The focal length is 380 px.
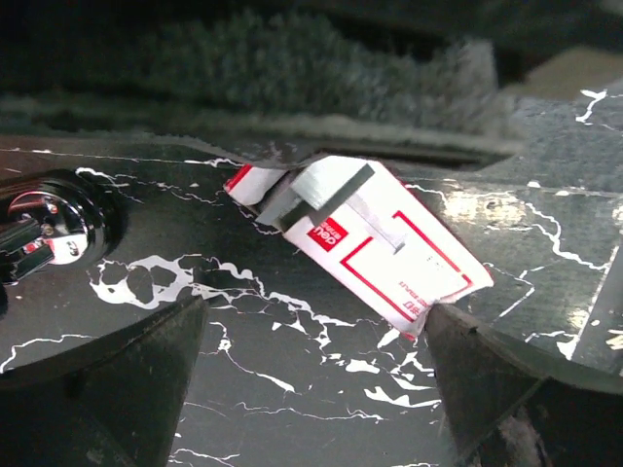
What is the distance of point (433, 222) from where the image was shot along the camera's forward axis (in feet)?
0.420

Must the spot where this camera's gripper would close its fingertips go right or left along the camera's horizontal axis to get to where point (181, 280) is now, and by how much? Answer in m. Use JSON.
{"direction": "left", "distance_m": 0.051}

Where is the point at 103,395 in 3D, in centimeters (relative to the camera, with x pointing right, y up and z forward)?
(-4.5, -3.4, 8.1)

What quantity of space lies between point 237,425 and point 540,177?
0.175 meters

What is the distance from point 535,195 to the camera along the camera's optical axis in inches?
5.09

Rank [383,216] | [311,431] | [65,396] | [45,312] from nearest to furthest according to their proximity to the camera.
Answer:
[65,396]
[383,216]
[45,312]
[311,431]

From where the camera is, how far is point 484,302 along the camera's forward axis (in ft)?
0.492

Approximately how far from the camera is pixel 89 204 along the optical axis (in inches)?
5.19

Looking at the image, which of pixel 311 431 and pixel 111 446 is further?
pixel 311 431

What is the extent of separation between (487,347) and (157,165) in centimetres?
11.5

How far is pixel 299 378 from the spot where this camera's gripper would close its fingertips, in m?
0.052

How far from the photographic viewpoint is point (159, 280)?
0.498 feet

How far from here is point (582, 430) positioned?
0.061m

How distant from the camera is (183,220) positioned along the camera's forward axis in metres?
0.139

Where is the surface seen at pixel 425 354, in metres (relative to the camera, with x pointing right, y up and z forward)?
(0.049, -0.051, 0.164)

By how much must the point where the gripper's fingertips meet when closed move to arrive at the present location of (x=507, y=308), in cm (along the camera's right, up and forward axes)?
(8.0, -1.0, 0.2)

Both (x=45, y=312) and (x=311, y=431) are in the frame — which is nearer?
(x=45, y=312)

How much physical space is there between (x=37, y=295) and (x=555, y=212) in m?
0.205

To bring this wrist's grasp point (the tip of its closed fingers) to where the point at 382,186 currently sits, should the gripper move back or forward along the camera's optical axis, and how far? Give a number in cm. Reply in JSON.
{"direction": "back", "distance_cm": 2.7}

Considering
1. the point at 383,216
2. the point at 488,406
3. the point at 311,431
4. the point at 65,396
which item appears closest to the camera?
the point at 65,396

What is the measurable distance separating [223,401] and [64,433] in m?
0.122

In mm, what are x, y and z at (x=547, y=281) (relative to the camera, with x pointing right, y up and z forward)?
(90, -17, 145)

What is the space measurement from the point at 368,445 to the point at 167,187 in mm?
159

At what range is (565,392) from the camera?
0.211 feet

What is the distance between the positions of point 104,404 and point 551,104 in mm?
146

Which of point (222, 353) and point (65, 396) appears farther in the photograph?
point (222, 353)

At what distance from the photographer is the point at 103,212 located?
0.135m
